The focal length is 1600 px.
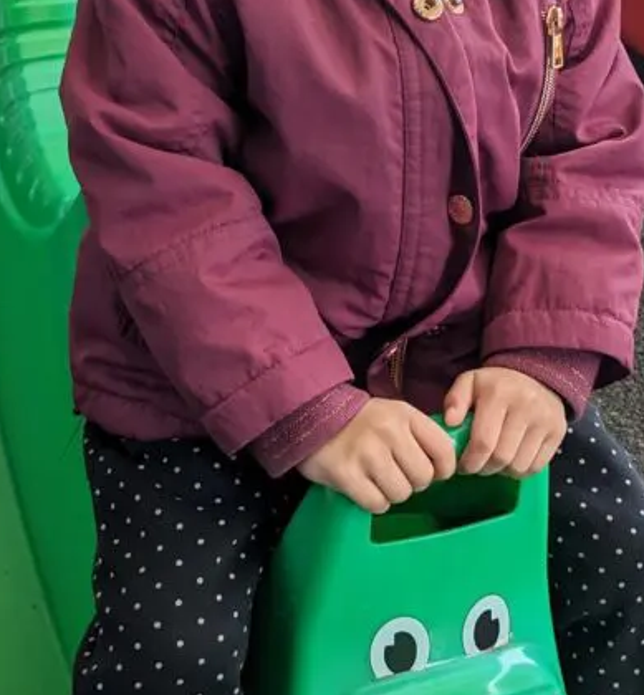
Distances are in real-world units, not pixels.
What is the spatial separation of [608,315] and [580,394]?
38 millimetres

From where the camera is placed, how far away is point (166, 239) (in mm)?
654

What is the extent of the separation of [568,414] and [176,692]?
7.9 inches

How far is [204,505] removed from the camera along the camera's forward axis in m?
0.68

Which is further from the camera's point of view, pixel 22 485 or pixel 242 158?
pixel 22 485

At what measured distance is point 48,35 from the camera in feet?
3.42

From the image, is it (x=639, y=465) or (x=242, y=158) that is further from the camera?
(x=639, y=465)

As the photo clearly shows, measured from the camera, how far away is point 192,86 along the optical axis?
67 cm

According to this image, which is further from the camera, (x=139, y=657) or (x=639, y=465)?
(x=639, y=465)

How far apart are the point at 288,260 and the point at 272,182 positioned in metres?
0.04

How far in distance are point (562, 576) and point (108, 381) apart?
223mm

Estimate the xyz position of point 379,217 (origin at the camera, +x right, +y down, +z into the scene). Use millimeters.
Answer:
(25, -55, 681)

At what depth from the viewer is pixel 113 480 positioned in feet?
2.30

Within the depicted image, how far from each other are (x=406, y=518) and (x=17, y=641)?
0.29 metres

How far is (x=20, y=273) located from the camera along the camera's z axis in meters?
0.94

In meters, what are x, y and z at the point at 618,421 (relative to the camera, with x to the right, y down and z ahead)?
(0.21, 0.05, 1.13)

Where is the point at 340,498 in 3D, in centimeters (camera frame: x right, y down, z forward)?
(1, 6, 63)

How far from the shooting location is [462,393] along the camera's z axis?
673 mm

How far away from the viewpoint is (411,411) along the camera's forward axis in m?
0.64

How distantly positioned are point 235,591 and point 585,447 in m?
0.18

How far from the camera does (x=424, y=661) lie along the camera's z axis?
0.67 metres
